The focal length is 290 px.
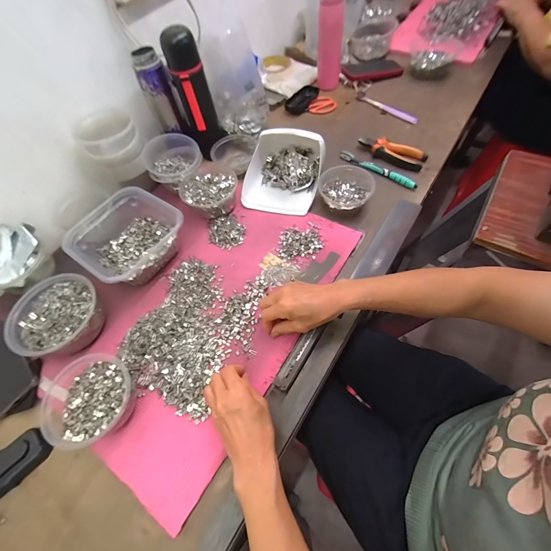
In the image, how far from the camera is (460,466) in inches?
14.32

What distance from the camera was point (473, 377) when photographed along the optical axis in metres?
0.520

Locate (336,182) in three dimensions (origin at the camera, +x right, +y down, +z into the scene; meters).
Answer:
(0.125, -0.191, 0.591)

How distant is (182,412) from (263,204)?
0.405m

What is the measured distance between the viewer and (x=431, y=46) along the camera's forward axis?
2.745ft

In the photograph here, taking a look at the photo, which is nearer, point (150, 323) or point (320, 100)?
point (150, 323)

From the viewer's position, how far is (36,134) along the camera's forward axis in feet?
1.751

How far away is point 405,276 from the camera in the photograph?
418mm

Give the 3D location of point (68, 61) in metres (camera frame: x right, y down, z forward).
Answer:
(-0.378, -0.391, 0.527)

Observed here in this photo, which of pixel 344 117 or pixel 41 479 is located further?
pixel 344 117

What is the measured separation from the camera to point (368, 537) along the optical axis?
0.451m

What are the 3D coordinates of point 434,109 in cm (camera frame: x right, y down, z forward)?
(41.4, -43.2, 74.7)

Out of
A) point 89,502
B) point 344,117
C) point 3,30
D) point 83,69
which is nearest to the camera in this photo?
point 89,502

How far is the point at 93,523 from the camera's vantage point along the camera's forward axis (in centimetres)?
36.4

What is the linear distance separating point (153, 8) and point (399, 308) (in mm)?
745

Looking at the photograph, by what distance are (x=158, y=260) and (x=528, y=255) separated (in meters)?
0.684

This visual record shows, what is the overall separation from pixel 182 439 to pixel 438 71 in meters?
1.024

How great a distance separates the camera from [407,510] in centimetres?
41.4

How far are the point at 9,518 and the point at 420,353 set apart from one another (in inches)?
26.92

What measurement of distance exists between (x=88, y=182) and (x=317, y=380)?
2.010ft

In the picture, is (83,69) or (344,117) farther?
(344,117)

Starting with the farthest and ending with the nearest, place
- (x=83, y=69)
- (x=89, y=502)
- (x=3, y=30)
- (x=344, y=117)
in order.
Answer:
(x=344, y=117) → (x=83, y=69) → (x=3, y=30) → (x=89, y=502)

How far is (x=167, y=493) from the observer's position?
0.364 m
